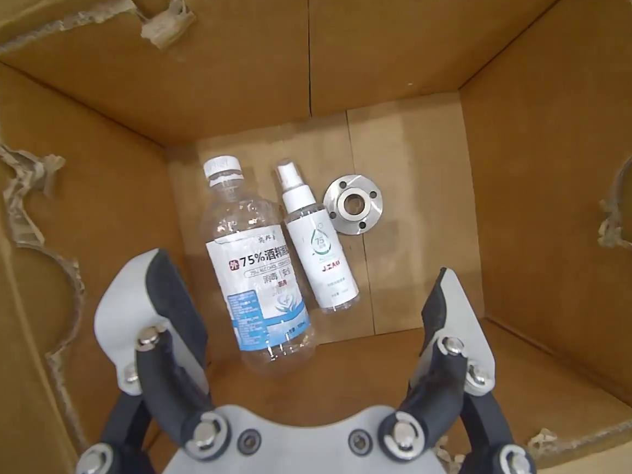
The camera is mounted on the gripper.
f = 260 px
how long the bottle located at (311, 230) in real life

5.4 inches.

Would the bottle located at (311, 230) go between two walls 3 inches apart? (yes/no)

Yes.

